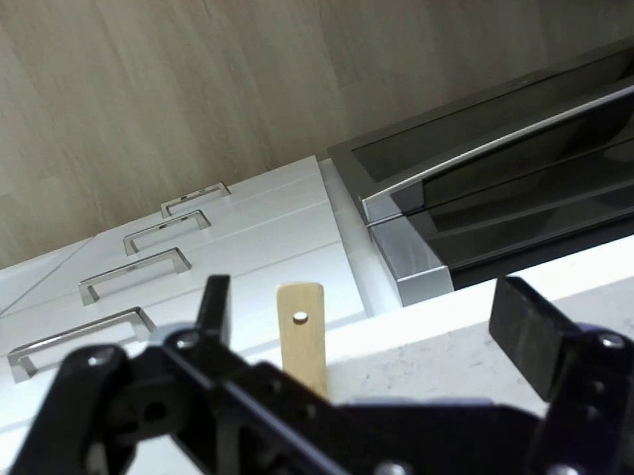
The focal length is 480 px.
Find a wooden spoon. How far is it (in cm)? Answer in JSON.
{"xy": [302, 340], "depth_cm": 26.2}
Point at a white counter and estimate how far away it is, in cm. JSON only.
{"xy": [424, 369], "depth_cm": 27.5}
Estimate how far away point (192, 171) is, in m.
1.226
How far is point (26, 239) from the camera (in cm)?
129.3
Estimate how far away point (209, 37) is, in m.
1.126
